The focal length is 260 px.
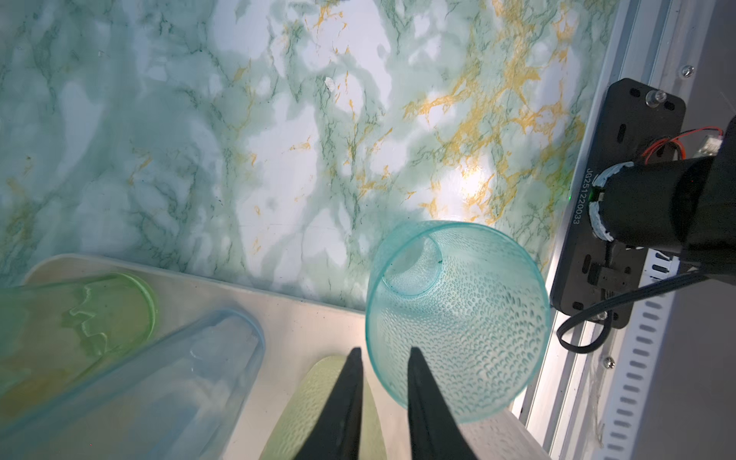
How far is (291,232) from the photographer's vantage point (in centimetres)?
20.9

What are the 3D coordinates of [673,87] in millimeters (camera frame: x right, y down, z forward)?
(270, -111, 236)

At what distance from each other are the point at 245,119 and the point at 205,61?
0.163 feet

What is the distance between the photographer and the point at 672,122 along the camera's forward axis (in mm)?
227

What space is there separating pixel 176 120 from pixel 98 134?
2.21 inches

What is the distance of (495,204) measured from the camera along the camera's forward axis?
22.5 cm

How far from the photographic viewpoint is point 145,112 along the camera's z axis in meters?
0.20

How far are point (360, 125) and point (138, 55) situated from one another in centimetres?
17.3

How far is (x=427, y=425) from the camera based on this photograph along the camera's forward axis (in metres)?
0.06

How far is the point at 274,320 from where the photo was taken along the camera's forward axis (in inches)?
8.24

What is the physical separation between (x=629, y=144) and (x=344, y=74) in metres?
0.25

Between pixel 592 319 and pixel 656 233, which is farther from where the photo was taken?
pixel 592 319

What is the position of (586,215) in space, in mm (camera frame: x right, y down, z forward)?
(178, 0, 222)

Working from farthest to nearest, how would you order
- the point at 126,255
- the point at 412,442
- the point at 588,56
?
the point at 588,56, the point at 126,255, the point at 412,442

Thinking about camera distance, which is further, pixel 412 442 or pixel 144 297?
pixel 144 297

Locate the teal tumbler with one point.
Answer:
[458,318]

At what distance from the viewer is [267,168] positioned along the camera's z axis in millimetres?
205

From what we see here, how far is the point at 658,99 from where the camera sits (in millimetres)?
221
